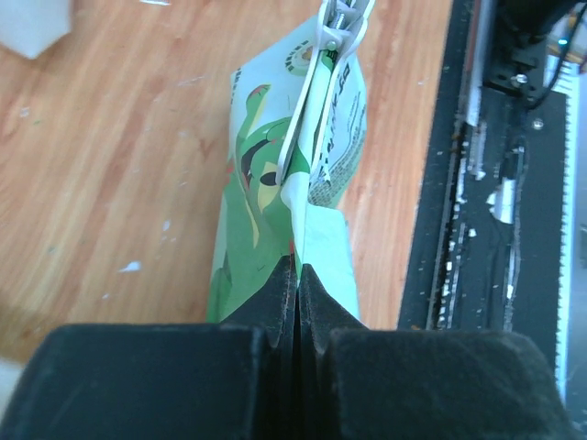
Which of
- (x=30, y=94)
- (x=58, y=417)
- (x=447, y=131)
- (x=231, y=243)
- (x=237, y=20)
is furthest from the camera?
(x=447, y=131)

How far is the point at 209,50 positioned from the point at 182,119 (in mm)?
76

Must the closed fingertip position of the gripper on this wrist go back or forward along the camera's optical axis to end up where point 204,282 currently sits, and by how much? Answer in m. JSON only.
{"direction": "forward", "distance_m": 0.140}

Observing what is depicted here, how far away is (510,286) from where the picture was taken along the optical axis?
334 millimetres

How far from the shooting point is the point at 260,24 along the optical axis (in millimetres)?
354

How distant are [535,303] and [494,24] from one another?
12.26 inches

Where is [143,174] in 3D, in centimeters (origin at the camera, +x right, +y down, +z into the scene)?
(-13.1, -4.1, 30.1)

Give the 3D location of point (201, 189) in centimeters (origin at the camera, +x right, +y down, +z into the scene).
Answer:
(-8.4, -2.9, 30.6)

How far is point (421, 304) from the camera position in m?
0.337

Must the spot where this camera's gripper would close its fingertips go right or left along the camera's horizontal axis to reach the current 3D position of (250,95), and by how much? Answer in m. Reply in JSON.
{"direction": "left", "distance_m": 0.027}

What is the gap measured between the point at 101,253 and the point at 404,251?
255 millimetres

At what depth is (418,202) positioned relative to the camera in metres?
0.340

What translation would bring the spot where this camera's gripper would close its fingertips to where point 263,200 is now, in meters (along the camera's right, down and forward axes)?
(-0.015, -0.029, 0.012)

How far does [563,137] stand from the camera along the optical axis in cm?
38.5

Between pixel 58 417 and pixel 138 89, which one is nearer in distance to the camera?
pixel 58 417

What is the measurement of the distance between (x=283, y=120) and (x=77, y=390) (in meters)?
0.163

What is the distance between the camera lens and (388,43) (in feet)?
1.234

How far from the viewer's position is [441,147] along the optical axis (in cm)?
38.0

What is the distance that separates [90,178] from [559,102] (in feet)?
1.588

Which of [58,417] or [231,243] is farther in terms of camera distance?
[231,243]

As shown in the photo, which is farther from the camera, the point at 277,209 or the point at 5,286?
the point at 5,286

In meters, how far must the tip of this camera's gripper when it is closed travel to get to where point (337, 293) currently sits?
0.037

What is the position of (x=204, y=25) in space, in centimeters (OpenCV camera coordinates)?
(-9.2, -19.1, 34.3)

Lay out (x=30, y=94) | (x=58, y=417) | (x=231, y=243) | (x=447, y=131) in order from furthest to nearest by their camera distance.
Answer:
1. (x=447, y=131)
2. (x=30, y=94)
3. (x=231, y=243)
4. (x=58, y=417)

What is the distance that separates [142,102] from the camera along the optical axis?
0.315 m

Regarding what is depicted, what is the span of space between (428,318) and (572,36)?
1.213ft

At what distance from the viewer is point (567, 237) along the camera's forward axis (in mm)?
357
